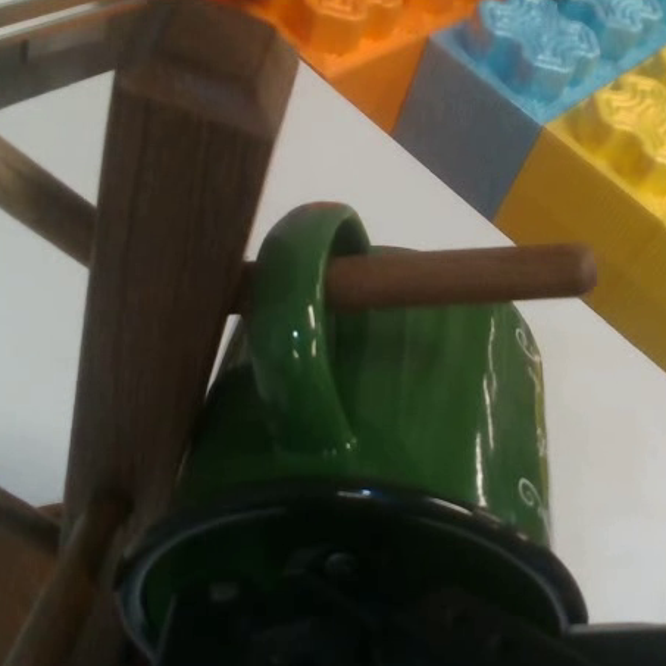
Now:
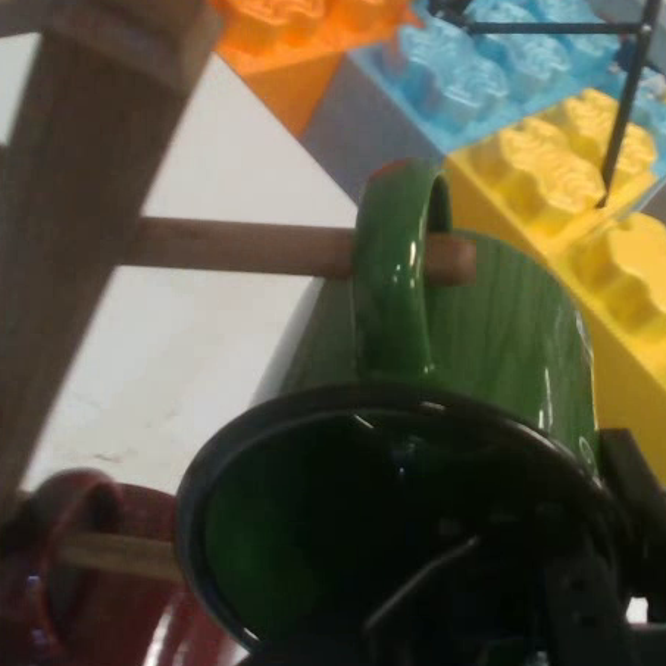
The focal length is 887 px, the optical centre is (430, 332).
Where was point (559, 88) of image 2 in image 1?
[654, 39]
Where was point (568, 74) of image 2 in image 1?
[661, 22]
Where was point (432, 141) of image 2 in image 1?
[527, 114]
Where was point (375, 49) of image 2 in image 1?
[458, 29]
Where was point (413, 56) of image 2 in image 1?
[498, 30]
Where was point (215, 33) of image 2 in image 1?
[292, 58]
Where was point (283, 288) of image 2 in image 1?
hidden
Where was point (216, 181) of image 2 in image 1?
[316, 190]
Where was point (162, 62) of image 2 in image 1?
[239, 107]
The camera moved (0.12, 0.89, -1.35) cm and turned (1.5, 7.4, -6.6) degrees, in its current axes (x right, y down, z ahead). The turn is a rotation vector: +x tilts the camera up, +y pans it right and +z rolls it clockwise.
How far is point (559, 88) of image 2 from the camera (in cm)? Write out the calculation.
Same point in image 1: (654, 39)
Lens distortion: small
Without the rotation = (654, 39) rotated by (-1.5, -7.4, 6.6) degrees = (564, 92)
Disparity in x = 564 - 559 = 5 px, too small to triangulate
Depth by eye: about 101.6 cm
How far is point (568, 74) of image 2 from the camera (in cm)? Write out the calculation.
Same point in image 1: (661, 22)
Lens distortion: small
Without the rotation = (661, 22) rotated by (-1.5, -7.4, 6.6) degrees = (572, 77)
Disparity in x = 572 - 568 = 4 px, too small to triangulate
Depth by eye: about 103.7 cm
